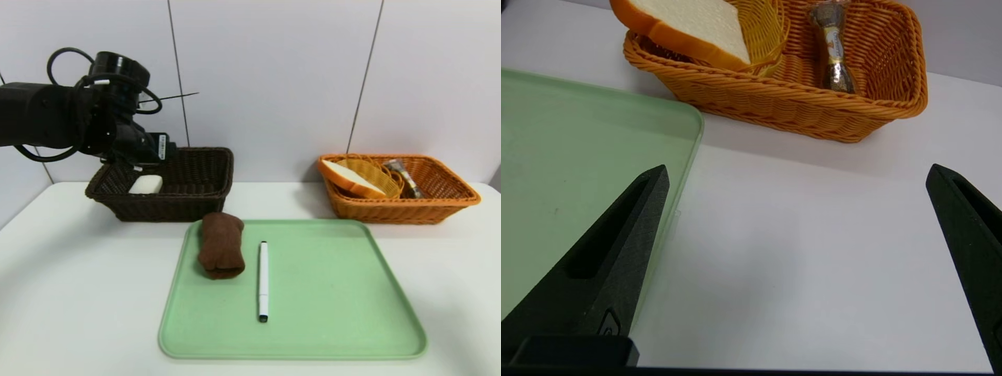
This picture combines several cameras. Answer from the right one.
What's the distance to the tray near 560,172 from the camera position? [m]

approximately 0.341 m

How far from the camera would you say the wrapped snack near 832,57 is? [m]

approximately 0.379 m

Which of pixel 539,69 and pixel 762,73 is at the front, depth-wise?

pixel 762,73

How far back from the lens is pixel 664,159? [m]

approximately 0.358 m

